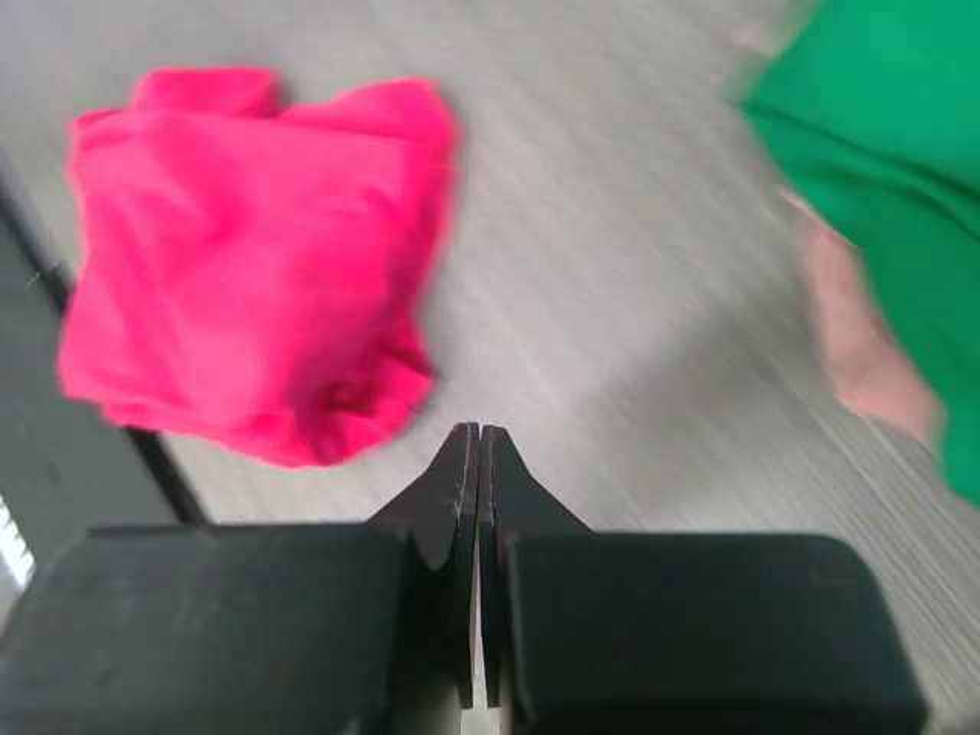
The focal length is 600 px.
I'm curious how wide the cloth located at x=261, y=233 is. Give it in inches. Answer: Just about 6.9 inches.
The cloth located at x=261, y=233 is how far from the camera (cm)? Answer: Maybe 26.8 centimeters.
